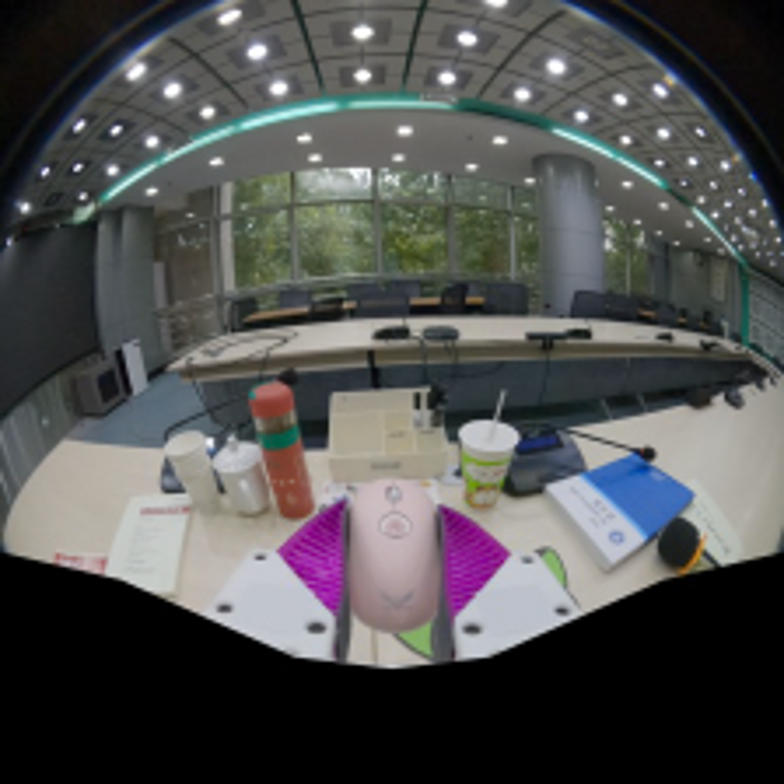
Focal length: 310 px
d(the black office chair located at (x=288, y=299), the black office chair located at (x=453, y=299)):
249.2 centimeters
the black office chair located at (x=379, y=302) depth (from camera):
257.7 centimeters
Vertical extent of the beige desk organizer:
11.0 centimeters
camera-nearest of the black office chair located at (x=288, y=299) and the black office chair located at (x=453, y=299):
the black office chair located at (x=453, y=299)
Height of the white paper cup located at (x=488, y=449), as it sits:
13.4 centimeters
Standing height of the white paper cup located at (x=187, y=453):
14.2 centimeters
